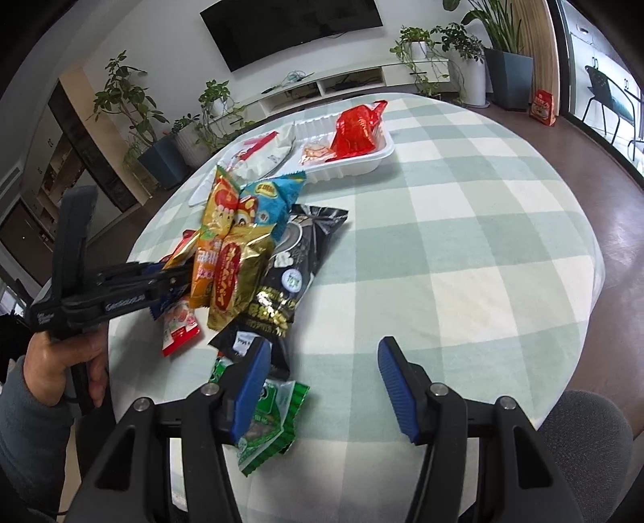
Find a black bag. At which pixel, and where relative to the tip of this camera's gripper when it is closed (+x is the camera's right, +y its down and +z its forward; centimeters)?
(294, 262), offset (-2.0, -4.7, 3.2)

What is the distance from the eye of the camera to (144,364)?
7.45 inches

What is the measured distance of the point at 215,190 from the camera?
18.4 cm

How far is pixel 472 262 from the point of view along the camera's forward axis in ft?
0.50

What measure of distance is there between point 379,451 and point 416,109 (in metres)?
0.48

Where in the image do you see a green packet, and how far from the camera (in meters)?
(270, 423), 0.118 meters

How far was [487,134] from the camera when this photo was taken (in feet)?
0.80

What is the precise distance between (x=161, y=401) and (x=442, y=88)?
2.30 m

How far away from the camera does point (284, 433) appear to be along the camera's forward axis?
111 mm

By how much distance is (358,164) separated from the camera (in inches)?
9.26

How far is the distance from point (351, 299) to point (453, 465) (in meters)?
0.13

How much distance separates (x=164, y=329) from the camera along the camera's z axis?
19.2cm

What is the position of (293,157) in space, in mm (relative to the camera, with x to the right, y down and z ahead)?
(-44, -182, 337)

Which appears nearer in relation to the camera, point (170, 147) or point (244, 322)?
point (244, 322)

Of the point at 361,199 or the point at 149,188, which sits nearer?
the point at 361,199

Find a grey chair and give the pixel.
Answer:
[584, 435]

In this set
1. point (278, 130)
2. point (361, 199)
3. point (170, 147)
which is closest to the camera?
point (361, 199)

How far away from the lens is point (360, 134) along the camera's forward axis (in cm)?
24.4

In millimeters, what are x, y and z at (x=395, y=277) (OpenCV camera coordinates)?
(50, -1, 167)

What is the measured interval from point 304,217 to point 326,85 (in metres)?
2.04
